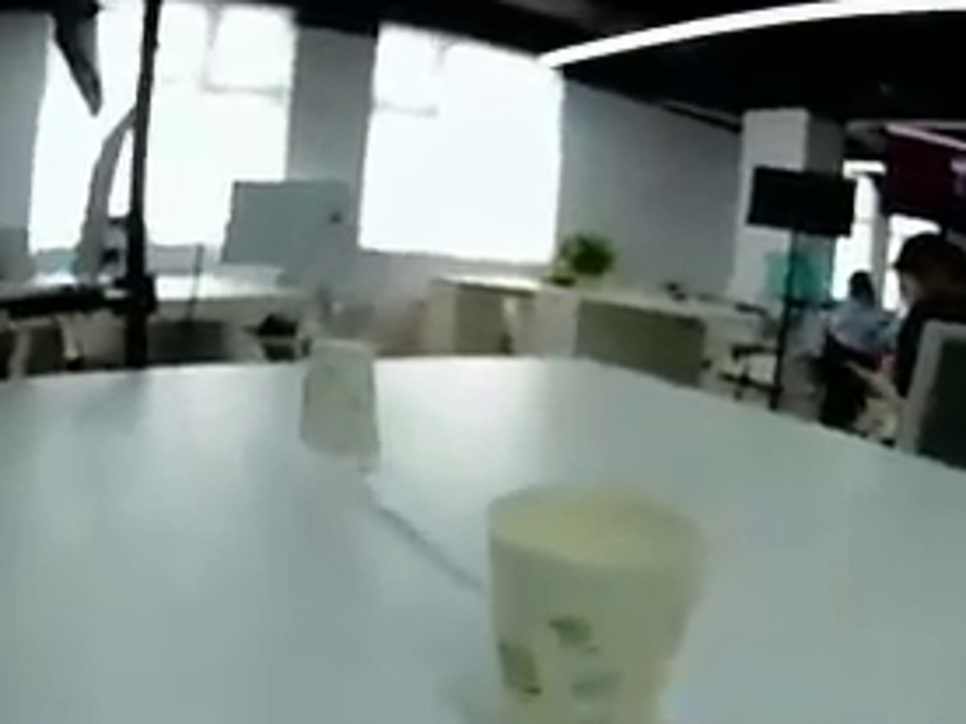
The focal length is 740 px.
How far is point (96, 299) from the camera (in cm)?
87.5
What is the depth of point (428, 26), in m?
4.990
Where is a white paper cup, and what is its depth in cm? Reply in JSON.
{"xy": [554, 578], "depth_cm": 20.2}
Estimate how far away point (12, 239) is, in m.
2.628
